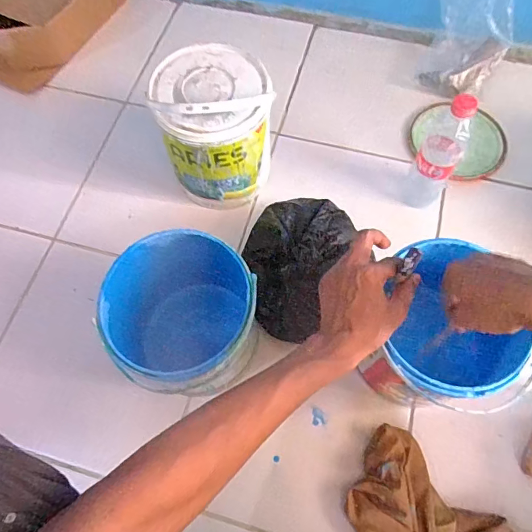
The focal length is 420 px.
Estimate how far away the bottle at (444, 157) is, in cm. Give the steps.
Opposite edges: (473, 95), (408, 205)
Real span ≈ 19.3 cm
Apparent span = √((473 - 408)² + (205 - 95)²) = 128 px
Distance from the camera = focal length × real span / apparent span = 420 × 19.3 / 128 = 63.3 cm
